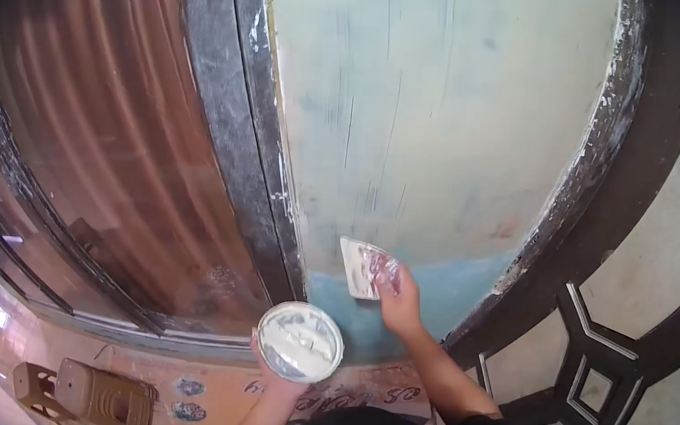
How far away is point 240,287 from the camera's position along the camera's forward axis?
1.48 meters

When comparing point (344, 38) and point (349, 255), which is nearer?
point (344, 38)

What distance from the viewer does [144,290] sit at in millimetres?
1254

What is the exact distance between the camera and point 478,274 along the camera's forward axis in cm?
71.2

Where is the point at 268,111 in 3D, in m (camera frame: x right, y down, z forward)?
(-0.094, -0.133, 0.340)

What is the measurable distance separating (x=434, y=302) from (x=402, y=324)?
523mm

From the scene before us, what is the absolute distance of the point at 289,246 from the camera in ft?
1.78

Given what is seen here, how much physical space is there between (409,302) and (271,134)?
32.9cm

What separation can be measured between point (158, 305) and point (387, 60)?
187.9 centimetres

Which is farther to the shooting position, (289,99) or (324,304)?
(324,304)

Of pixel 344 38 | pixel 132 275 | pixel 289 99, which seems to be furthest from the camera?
pixel 132 275

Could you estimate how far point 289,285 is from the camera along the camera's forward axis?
0.67 metres

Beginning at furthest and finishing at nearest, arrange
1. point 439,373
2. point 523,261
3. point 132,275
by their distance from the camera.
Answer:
1. point 132,275
2. point 523,261
3. point 439,373

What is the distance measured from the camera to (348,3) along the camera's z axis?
0.799ft

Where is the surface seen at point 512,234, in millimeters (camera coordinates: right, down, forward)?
(412, 52, 566)

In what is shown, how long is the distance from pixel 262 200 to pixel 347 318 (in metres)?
0.53

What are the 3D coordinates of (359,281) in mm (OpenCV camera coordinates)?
(36, 125, 489)

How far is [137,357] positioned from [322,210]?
5.865ft

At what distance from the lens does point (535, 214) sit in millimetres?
532

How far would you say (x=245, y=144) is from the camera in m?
0.38

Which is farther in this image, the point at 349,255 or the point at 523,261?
the point at 523,261

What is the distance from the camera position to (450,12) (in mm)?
248

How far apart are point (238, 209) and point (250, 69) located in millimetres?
259
